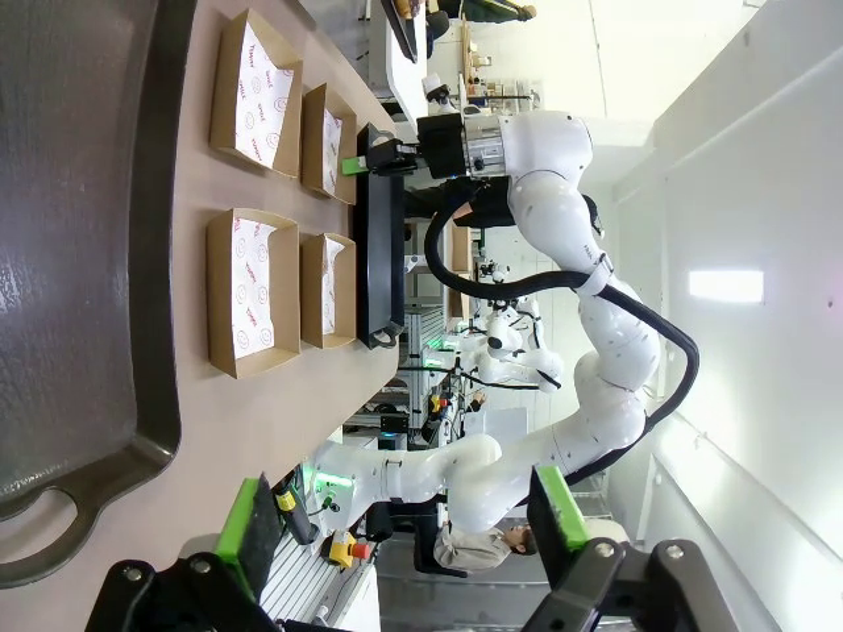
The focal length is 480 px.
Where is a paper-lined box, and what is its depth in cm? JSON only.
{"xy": [253, 244], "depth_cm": 45.7}
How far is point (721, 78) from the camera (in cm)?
257.2
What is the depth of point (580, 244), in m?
0.583
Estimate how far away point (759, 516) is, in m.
2.111
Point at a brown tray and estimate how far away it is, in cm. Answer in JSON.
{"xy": [92, 82], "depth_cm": 23.2}
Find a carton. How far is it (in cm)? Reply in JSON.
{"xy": [314, 249], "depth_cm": 58.8}
